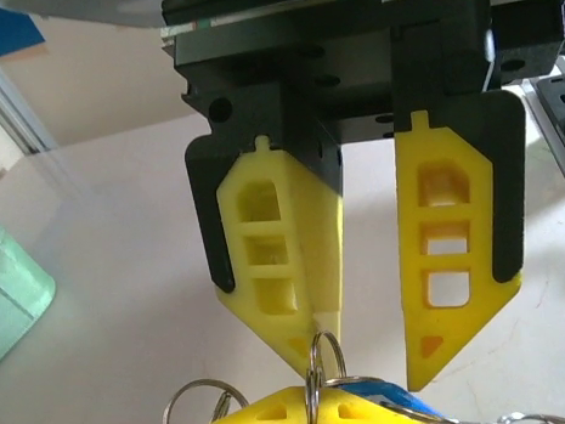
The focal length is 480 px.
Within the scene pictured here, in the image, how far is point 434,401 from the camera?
25.4 cm

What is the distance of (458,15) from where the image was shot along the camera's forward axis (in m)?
0.095

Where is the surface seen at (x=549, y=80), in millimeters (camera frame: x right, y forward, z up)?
(251, 440, 123)

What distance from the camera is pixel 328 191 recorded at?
143 mm

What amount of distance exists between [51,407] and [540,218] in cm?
37.7

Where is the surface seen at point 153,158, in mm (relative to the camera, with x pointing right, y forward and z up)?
(-159, 607, 66)

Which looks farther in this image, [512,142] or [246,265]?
[246,265]

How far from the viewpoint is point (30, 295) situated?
42.4 centimetres

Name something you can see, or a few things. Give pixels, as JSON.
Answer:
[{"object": "blue key", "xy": [385, 394]}, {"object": "small ring", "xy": [325, 367]}]

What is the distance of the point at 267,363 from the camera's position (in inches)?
12.29

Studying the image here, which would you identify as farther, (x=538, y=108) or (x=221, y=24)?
(x=538, y=108)

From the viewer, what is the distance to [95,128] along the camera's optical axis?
81.5 centimetres

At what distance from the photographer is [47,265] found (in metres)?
0.496

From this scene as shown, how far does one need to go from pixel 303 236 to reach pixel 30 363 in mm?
366

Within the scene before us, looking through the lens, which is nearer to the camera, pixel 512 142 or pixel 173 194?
pixel 512 142

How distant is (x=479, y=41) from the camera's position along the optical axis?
9.4 cm

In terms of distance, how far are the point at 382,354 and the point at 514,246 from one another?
8.22 inches

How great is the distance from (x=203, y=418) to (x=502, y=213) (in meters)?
0.257
